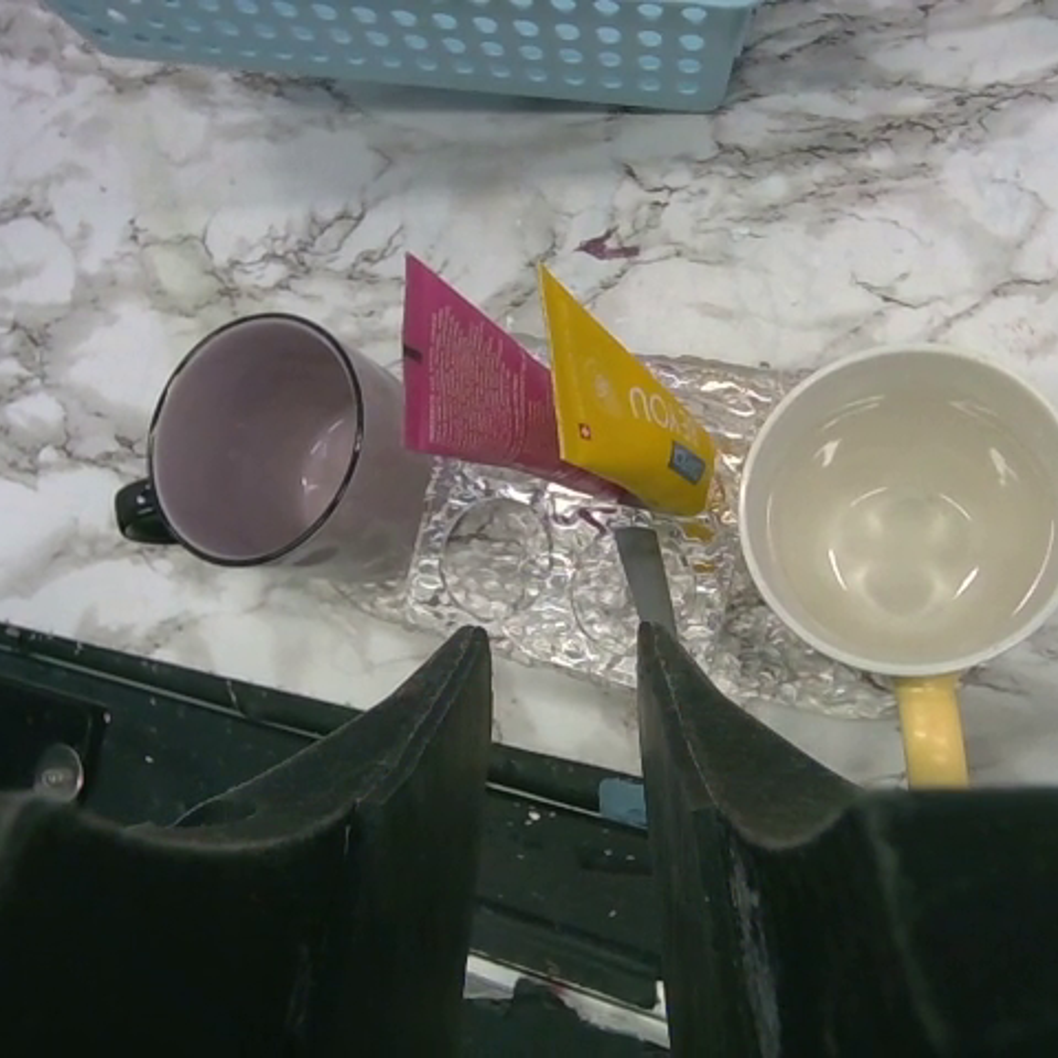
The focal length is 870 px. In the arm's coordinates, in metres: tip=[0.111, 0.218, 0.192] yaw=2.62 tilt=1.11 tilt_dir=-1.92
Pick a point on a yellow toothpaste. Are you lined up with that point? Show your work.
Yellow toothpaste: at (622, 428)
Where the gripper would land, going straight down: (755, 685)
Offset right in the picture ≈ -0.005 m
Offset up in the picture ≈ 0.056 m
Picture right, in the arm's axes = (cos(yaw), sin(yaw)) = (cos(2.62), sin(2.62)) = (-0.867, 0.498)
Picture up, in the arm's axes = (-sin(yaw), cos(yaw)) = (-0.498, -0.867)
Move = offset right · picture right + offset up · picture up = -0.005 · (-0.867, 0.498) + 0.056 · (-0.498, -0.867) = (-0.024, -0.051) m
Target = tip + move = (0.111, 0.218) + (-0.024, -0.051) = (0.087, 0.167) m
Length of the move = √((-0.024)² + (-0.051)²) = 0.056 m
Lined up (within 0.02 m)? 0.056 ≥ 0.02, so no
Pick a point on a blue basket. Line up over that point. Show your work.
Blue basket: at (662, 54)
Where the gripper would land, going straight down: (755, 685)
Offset right in the picture ≈ -0.009 m
Offset up in the picture ≈ 0.220 m
Picture right, in the arm's axes = (cos(yaw), sin(yaw)) = (cos(2.62), sin(2.62)) = (-0.867, 0.498)
Picture up, in the arm's axes = (-sin(yaw), cos(yaw)) = (-0.498, -0.867)
Move = offset right · picture right + offset up · picture up = -0.009 · (-0.867, 0.498) + 0.220 · (-0.498, -0.867) = (-0.102, -0.195) m
Target = tip + move = (0.111, 0.218) + (-0.102, -0.195) = (0.009, 0.023) m
Length of the move = √((-0.102)² + (-0.195)²) = 0.220 m
Lined up before moving (within 0.02 m)? 0.220 ≥ 0.02, so no
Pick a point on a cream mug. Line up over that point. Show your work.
Cream mug: at (915, 508)
Where the gripper would land, going straight down: (755, 685)
Offset right in the picture ≈ 0.060 m
Offset up in the picture ≈ 0.058 m
Picture right, in the arm's axes = (cos(yaw), sin(yaw)) = (cos(2.62), sin(2.62)) = (-0.867, 0.498)
Picture up, in the arm's axes = (-sin(yaw), cos(yaw)) = (-0.498, -0.867)
Move = offset right · picture right + offset up · picture up = 0.060 · (-0.867, 0.498) + 0.058 · (-0.498, -0.867) = (-0.081, -0.020) m
Target = tip + move = (0.111, 0.218) + (-0.081, -0.020) = (0.030, 0.198) m
Length of the move = √((-0.081)² + (-0.020)²) = 0.083 m
Lined up before moving (within 0.02 m)? 0.083 ≥ 0.02, so no
